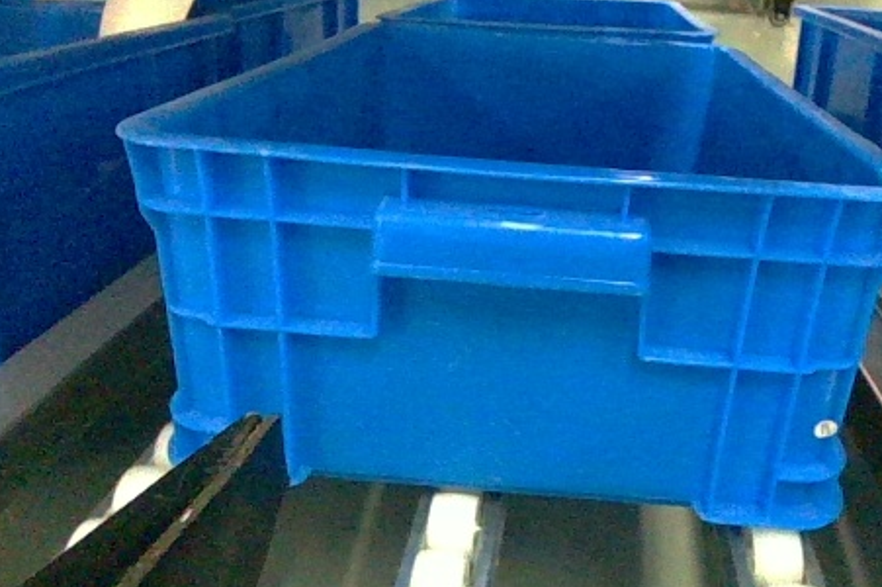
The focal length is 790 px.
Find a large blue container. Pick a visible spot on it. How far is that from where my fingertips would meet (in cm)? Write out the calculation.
Where the fingertips would meet: at (608, 422), depth ≈ 10.0 cm
Large blue container: at (575, 265), depth ≈ 29.5 cm
Forward = object depth - fingertip depth = 29.5 - 10.0 = 19.5 cm
Right of the fingertips ≈ 0.5 cm
Down from the fingertips ≈ -1.5 cm
Distance = sqrt(forward^2 + right^2 + down^2) = sqrt(19.5^2 + 0.5^2 + (-1.5)^2) = 19.6 cm
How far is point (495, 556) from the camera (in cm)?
35.3
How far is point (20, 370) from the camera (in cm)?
41.7
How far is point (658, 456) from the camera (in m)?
0.355
